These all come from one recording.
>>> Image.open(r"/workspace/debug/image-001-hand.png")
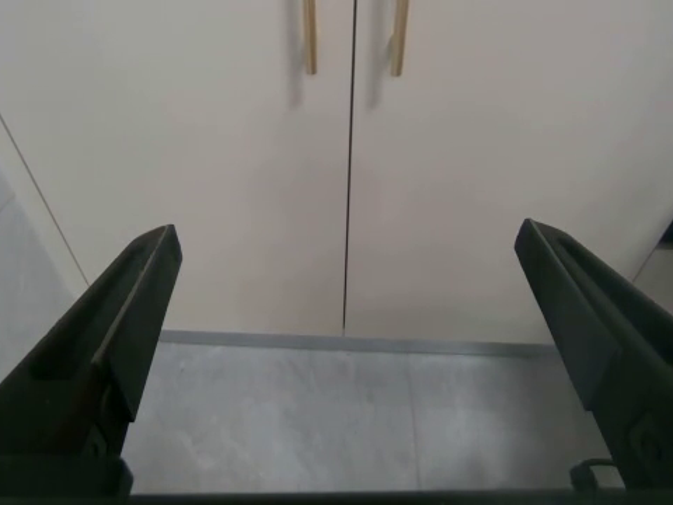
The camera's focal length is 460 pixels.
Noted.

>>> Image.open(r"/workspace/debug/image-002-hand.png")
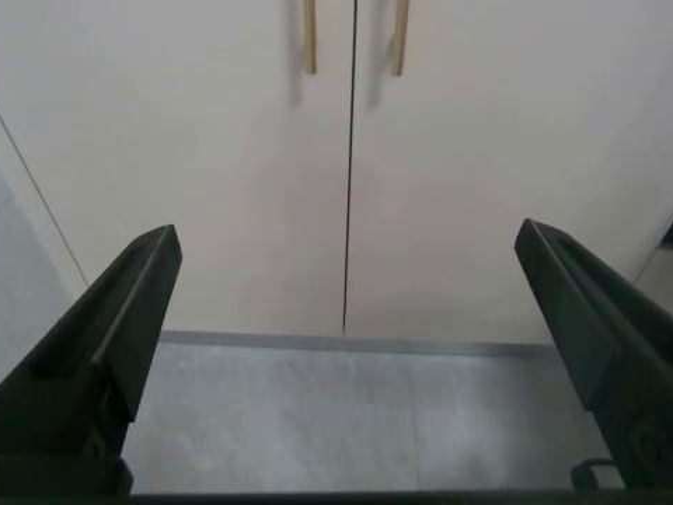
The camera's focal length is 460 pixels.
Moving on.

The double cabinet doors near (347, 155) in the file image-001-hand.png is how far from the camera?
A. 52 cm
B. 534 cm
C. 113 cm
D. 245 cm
A
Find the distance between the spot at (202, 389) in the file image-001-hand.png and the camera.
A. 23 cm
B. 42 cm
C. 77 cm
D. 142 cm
C
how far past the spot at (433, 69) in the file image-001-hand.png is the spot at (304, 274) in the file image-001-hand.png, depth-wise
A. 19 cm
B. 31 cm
A
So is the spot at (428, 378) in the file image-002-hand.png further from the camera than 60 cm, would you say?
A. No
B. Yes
B
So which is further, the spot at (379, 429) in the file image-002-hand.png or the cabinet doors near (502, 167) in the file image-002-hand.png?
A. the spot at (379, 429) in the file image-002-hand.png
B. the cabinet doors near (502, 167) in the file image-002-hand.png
A
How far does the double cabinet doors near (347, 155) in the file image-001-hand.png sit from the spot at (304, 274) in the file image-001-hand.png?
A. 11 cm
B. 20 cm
B
